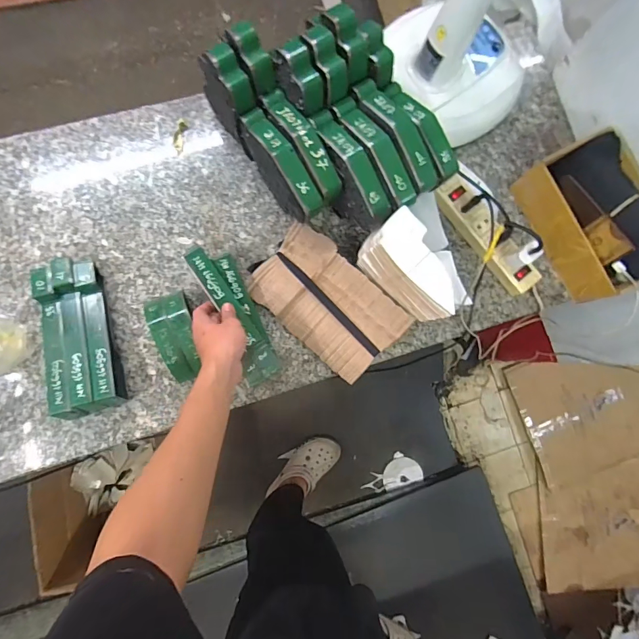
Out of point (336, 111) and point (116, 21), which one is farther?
point (116, 21)

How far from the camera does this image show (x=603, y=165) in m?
0.67

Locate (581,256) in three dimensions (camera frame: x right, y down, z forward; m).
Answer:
(0.439, -0.105, 0.672)

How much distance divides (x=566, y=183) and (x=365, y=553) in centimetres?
122.2

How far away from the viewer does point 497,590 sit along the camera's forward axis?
1.34 meters

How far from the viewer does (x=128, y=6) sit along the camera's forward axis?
1.25m

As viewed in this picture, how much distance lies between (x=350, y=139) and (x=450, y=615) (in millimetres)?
1503

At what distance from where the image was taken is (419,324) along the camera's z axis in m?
0.71

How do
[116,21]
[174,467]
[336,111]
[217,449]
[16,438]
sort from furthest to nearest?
[116,21]
[16,438]
[336,111]
[217,449]
[174,467]

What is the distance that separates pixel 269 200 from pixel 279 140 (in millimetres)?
156

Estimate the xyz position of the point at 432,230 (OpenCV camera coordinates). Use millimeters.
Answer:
(196, -154, 694)

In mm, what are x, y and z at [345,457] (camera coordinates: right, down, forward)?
(89, 470, 1371)

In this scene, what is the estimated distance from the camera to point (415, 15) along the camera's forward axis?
0.71 metres

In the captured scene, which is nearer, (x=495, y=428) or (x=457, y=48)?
(x=457, y=48)

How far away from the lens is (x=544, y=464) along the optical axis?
1.46m

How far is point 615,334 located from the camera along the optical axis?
2.799 feet

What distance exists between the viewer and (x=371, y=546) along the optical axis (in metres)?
1.33

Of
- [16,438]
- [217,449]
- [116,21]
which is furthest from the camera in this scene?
[116,21]

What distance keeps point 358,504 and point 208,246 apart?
1.04 meters

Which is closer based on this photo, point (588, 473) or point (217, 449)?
point (217, 449)

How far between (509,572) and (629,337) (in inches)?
38.26

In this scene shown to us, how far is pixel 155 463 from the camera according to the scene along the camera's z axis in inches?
15.78

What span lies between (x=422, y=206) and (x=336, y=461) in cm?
95.0
